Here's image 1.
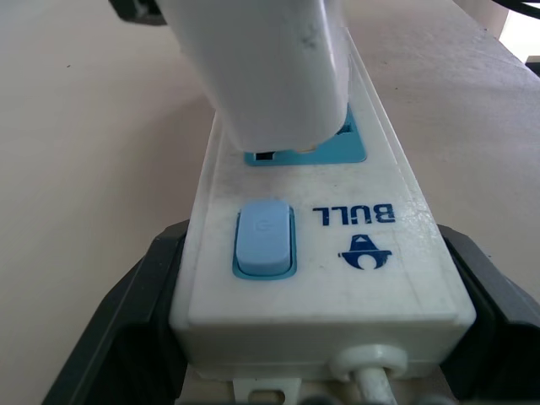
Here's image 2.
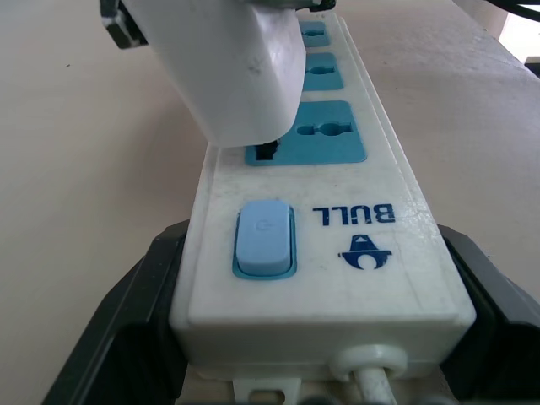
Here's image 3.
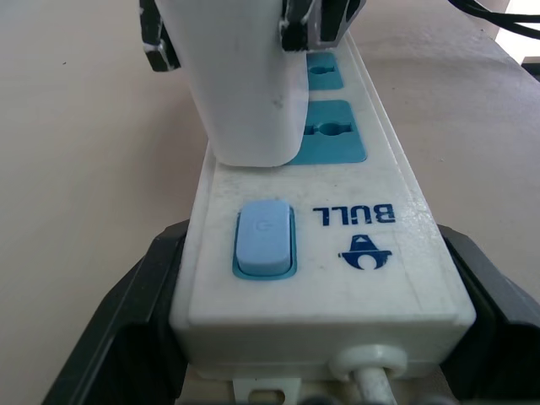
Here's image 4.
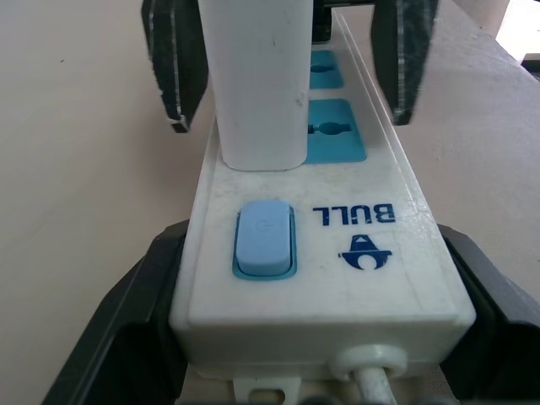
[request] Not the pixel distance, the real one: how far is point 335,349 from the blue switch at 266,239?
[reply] 1.0 inches
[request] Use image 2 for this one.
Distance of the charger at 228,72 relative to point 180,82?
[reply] 0.4 inches
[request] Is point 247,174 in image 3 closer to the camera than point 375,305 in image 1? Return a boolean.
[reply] False
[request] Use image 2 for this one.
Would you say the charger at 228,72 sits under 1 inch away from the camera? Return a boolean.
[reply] False
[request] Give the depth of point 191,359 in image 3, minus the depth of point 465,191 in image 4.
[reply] -2.3 inches
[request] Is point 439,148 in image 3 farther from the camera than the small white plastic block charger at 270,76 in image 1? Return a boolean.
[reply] True
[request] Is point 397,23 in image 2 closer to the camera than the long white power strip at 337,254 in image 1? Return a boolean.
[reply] False
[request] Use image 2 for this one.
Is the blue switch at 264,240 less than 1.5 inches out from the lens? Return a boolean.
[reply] False
